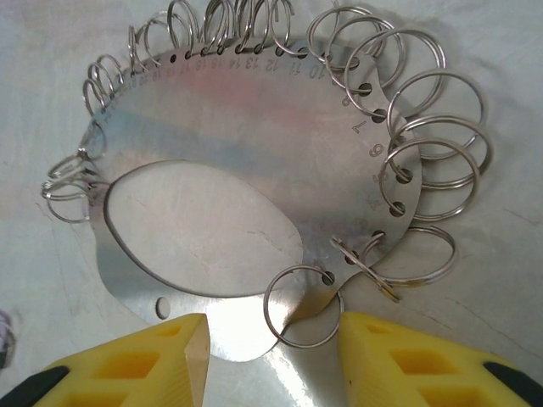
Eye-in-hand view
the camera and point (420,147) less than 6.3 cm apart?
nope
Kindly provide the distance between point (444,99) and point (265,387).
approx. 10.2 cm
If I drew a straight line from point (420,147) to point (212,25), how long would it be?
approx. 10.5 cm
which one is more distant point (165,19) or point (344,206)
point (165,19)
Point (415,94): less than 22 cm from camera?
yep
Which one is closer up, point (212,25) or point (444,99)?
point (444,99)
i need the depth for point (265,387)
approx. 10.8 cm
